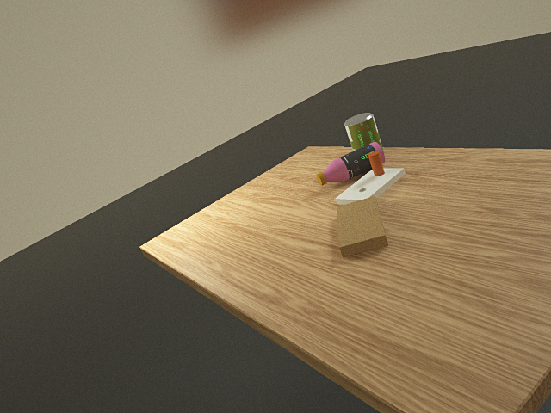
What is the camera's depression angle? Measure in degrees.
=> about 21°
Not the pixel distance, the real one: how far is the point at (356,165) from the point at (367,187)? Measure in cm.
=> about 10 cm
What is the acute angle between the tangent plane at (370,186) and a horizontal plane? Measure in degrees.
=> about 1°
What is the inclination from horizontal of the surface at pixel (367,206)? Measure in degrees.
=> about 0°
